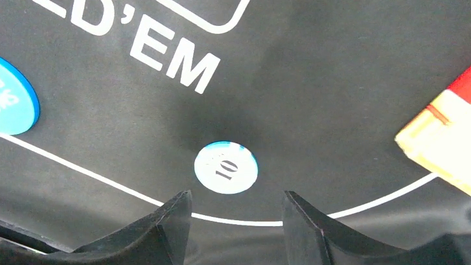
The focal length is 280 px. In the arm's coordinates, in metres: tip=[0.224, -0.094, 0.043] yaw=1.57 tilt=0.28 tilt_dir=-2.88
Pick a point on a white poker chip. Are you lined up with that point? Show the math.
White poker chip: at (226, 165)
Where the gripper would land: (239, 159)
Gap right in the picture ~ -0.008 m
Gap up in the picture ~ -0.006 m
Picture right, in the arm's axes = (cos(yaw), sin(yaw)) = (cos(1.57), sin(1.57)) = (0.001, 1.000)
Picture up, in the arm's axes = (-sin(yaw), cos(yaw)) = (-1.000, 0.001)
Move = gap right * picture right + gap up * picture up = -0.008 * (0.001, 1.000) + (-0.006) * (-1.000, 0.001) = (0.006, -0.008) m
New position = tip + move = (0.224, -0.094) + (0.006, -0.008) = (0.230, -0.102) m
Length of the move = sqrt(0.006**2 + (-0.008)**2) = 0.010 m
Lined up (within 0.02 m)? 0.010 < 0.02, so yes
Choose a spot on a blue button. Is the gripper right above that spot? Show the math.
Blue button: at (1, 100)
Where the gripper would land: (239, 159)
Gap right in the picture ~ -0.136 m
Gap up in the picture ~ 0.037 m
Picture right, in the arm's axes = (cos(yaw), sin(yaw)) = (cos(1.57), sin(1.57)) = (0.001, 1.000)
Picture up, in the arm's axes = (-sin(yaw), cos(yaw)) = (-1.000, 0.001)
Move = gap right * picture right + gap up * picture up = -0.136 * (0.001, 1.000) + 0.037 * (-1.000, 0.001) = (-0.037, -0.136) m
New position = tip + move = (0.224, -0.094) + (-0.037, -0.136) = (0.187, -0.230) m
Length of the move = sqrt((-0.037)**2 + (-0.136)**2) = 0.141 m
Lined up (within 0.02 m)? 0.141 >= 0.02, so no
